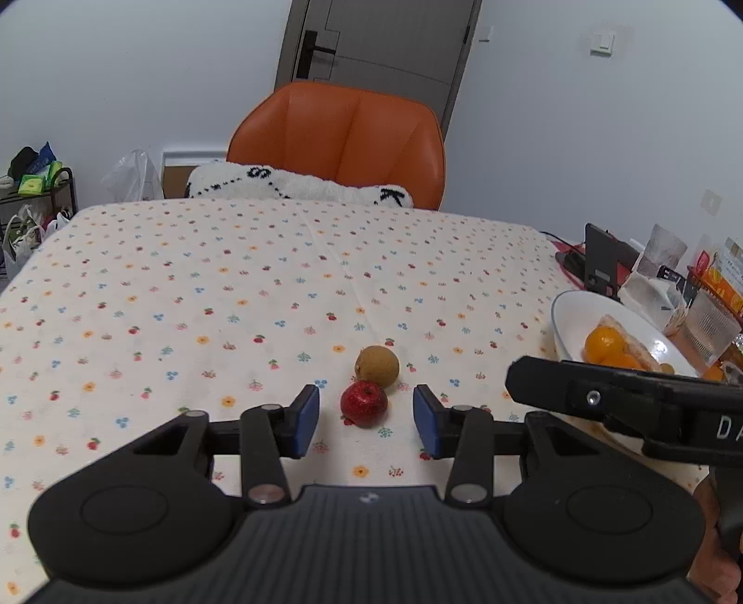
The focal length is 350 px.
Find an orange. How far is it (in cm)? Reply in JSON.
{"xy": [604, 343], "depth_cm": 23.6}
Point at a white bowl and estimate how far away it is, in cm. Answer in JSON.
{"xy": [576, 311], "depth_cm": 28.3}
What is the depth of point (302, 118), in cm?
67.4
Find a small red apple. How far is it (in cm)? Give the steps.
Location: (365, 399)
Opposite edges: (345, 390), (383, 415)
Size in the image = sqrt((383 - 345)^2 + (415 - 390)^2) = 45 px
Actual size ≈ 2.4 cm
Distance = focal length * actual size / size in the image = 350 * 2.4 / 45 = 18.7 cm
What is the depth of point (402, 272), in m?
0.326
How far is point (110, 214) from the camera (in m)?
0.309
